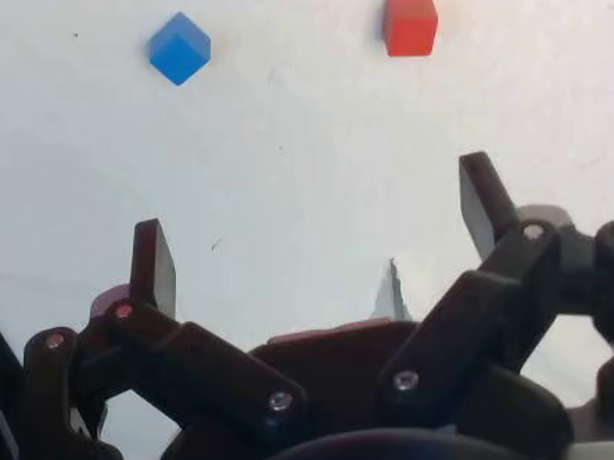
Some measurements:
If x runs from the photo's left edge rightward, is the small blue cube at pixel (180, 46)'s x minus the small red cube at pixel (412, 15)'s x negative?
Yes.
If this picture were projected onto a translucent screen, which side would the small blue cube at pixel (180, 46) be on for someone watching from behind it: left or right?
Right.
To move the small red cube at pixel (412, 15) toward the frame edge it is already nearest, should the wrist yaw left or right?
Left.
